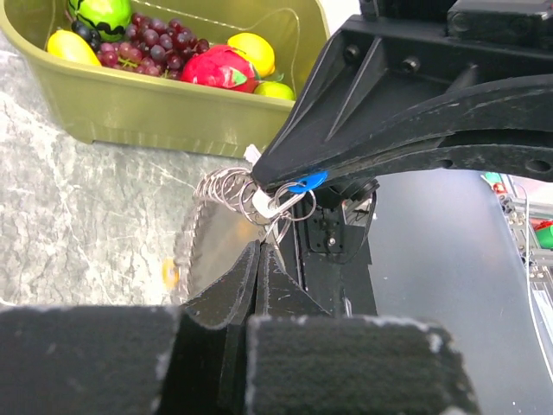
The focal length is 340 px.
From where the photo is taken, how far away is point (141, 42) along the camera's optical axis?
48.4cm

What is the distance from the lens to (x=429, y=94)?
0.438ft

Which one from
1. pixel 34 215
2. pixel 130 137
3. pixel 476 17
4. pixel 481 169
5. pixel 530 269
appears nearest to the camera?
pixel 476 17

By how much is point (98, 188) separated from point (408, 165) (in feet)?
1.387

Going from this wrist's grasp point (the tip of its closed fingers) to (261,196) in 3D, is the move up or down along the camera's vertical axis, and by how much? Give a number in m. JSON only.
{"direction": "up", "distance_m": 0.024}

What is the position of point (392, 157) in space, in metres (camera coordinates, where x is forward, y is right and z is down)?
(0.139, 0.048, -0.021)

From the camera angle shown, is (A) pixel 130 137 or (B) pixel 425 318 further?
(B) pixel 425 318

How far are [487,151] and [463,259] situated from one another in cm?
58.6

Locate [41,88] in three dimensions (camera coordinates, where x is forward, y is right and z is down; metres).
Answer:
(0.373, -0.261, -0.135)

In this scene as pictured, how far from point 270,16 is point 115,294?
0.495m

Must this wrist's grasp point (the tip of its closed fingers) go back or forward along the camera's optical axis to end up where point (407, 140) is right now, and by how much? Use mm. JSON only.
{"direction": "back", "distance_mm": 19}

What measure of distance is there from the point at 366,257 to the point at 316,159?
44.4 centimetres

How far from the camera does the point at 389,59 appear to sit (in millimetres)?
143

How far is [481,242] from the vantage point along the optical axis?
67.1cm

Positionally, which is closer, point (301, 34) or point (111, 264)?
point (111, 264)

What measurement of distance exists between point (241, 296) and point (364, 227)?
1.679ft

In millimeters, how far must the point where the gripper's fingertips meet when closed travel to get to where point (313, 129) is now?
58

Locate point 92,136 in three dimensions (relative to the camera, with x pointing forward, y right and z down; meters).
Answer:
(0.447, -0.243, -0.098)

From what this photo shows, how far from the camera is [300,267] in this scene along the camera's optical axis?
1.665ft

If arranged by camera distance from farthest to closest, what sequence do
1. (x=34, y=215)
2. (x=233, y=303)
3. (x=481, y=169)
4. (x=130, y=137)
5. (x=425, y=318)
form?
(x=425, y=318)
(x=130, y=137)
(x=34, y=215)
(x=481, y=169)
(x=233, y=303)

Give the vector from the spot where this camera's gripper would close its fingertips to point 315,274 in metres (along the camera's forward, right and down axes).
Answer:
(0.358, 0.066, 0.079)

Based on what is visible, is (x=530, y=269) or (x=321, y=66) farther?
(x=530, y=269)

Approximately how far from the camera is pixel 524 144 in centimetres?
12.0

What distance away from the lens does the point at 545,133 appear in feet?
0.383

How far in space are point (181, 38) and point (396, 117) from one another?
46.1 cm

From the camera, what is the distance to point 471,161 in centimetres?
13.6

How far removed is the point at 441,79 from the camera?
13.3cm
